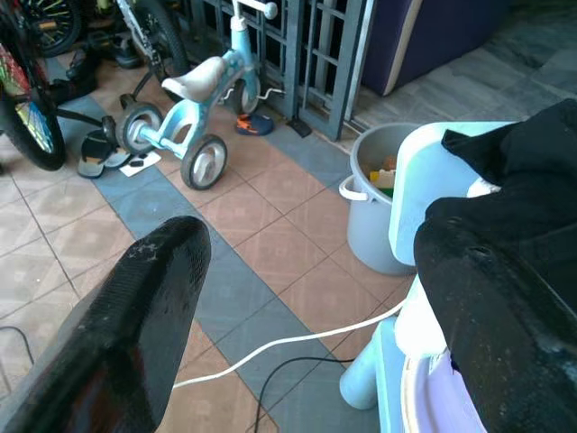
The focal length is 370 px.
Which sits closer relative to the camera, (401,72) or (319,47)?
(319,47)

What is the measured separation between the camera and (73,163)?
3.922 ft

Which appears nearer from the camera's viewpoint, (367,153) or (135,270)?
(135,270)

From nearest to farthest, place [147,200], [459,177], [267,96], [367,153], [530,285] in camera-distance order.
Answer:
1. [530,285]
2. [459,177]
3. [367,153]
4. [147,200]
5. [267,96]

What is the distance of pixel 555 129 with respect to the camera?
265 mm

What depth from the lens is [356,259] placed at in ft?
3.345

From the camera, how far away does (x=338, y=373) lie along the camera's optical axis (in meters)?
0.832

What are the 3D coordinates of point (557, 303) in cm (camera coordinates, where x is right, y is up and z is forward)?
(4.4, -1.5, 6.1)

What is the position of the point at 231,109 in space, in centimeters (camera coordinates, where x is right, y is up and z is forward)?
(-23.6, 40.3, 139.3)

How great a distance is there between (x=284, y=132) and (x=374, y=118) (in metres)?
0.359

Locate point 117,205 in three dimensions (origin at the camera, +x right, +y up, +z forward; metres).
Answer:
(-0.530, 0.032, 1.102)

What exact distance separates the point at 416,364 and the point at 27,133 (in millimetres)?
1098

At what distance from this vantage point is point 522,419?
0.062 meters

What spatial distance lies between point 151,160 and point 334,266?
705 millimetres

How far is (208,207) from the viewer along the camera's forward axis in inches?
43.68

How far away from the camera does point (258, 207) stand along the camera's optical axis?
111.9cm

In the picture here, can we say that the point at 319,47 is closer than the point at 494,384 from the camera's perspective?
No

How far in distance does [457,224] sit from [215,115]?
4.551 feet

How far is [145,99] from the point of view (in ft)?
4.711

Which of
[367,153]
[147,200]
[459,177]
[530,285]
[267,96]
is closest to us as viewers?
[530,285]

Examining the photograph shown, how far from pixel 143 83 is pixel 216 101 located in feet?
1.227

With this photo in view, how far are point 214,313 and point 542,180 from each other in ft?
2.601

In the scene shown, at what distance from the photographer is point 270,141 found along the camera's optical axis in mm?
1306
